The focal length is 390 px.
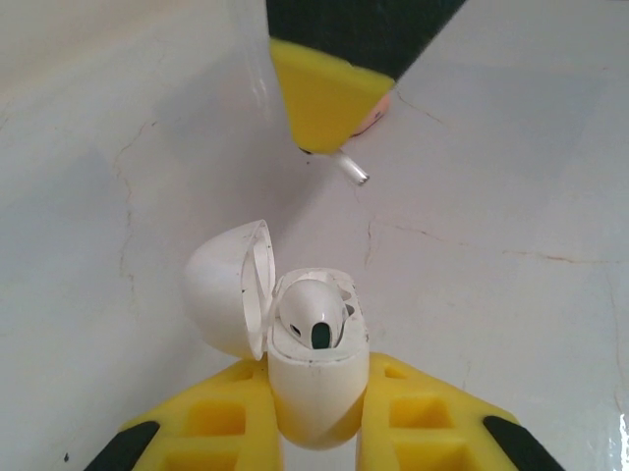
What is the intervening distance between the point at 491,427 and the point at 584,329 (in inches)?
6.73

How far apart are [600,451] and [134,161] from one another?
14.27 inches

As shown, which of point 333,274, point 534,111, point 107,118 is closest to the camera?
point 333,274

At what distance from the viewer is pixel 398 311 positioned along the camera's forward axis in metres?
0.21

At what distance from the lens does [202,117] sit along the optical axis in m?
0.38

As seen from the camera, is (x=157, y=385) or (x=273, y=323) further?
(x=157, y=385)

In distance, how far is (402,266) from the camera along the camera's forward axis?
0.23 meters

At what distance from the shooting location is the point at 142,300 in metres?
0.23

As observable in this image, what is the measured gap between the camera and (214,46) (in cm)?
49.4

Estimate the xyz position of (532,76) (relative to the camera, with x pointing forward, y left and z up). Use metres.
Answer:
(0.358, -0.203, 0.149)

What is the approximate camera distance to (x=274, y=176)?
0.984ft

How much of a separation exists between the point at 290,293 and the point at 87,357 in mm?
190

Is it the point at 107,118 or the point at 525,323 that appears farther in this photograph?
the point at 107,118

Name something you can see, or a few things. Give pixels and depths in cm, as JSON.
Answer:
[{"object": "white charging case", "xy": [315, 378], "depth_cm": 6.7}]

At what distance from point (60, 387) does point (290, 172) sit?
0.20 meters

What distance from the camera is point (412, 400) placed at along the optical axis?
68mm

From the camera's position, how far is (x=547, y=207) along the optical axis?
9.73 inches

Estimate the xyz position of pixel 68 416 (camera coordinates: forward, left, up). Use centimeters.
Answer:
(19.0, 12.3, -9.1)
